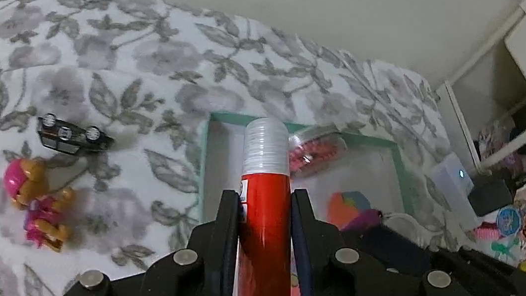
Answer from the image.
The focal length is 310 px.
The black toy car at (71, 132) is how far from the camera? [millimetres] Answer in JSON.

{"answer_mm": 220}

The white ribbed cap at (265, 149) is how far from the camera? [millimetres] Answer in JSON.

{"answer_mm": 121}

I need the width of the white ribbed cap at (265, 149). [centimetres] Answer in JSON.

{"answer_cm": 1.8}

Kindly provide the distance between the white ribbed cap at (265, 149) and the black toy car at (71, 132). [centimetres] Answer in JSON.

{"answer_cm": 18.8}

